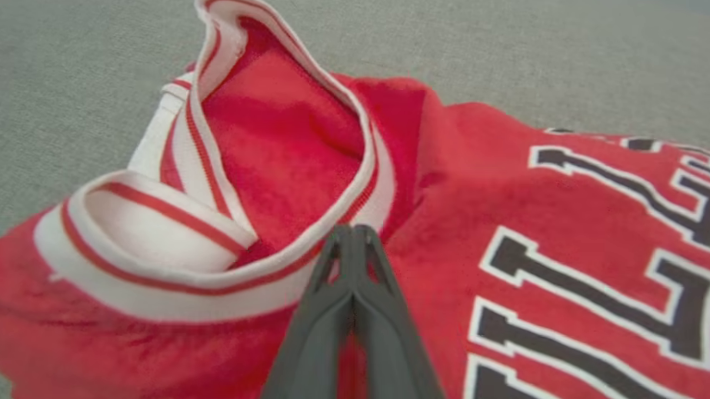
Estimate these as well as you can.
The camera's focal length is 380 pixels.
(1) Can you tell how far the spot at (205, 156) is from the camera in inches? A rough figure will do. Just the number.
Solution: 5
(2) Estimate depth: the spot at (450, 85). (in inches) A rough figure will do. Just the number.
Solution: 8
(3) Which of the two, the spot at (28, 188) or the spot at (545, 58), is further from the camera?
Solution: spot at (545, 58)
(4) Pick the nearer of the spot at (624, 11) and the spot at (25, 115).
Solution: spot at (25, 115)
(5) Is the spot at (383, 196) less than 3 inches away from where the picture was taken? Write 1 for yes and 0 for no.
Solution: 0
